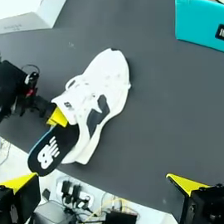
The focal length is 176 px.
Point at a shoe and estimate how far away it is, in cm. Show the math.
Location: (100, 85)
Opposite edges: (65, 89), (109, 119)
Apparent size = √((109 − 65)² + (119 − 89)²) = 53 px
Actual size ≈ 11.4 cm
Distance from the camera = focal length × actual size ÷ apparent size = 176 × 11.4 ÷ 53 = 37.9 cm
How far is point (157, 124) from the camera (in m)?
0.382
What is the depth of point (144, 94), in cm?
40.1
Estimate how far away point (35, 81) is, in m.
0.290
